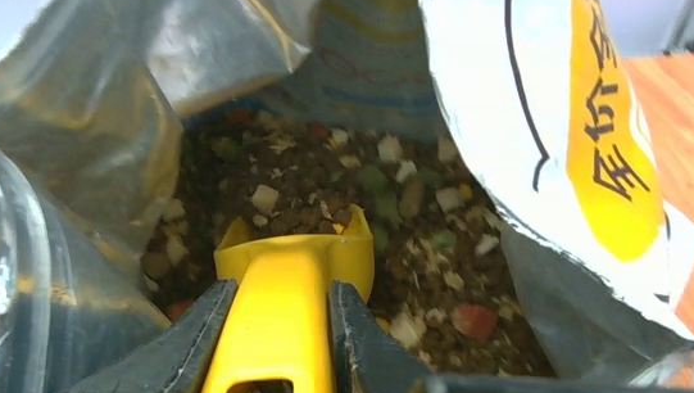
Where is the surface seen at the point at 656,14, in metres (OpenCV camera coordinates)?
(0.354, -0.208, 0.677)

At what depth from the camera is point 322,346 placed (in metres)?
0.095

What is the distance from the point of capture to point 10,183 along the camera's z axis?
11.3cm

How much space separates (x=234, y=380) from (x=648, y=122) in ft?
1.806

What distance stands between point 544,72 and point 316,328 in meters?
0.070

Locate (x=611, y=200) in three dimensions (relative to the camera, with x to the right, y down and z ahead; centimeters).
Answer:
(5.8, 0.1, 12.8)

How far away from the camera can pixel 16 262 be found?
0.338ft

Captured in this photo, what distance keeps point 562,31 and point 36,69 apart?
0.119 metres

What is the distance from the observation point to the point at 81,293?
0.114 metres

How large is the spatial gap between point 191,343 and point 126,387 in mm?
18

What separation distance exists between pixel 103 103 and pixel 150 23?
2.6 cm

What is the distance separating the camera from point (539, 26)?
119mm

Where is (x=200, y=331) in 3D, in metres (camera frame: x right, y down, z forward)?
(-0.027, 0.025, 0.098)

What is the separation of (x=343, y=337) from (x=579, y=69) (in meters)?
0.080

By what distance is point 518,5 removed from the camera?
115 millimetres

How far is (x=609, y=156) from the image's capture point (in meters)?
0.132

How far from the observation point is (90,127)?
141 mm

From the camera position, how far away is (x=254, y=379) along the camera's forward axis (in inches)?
3.22
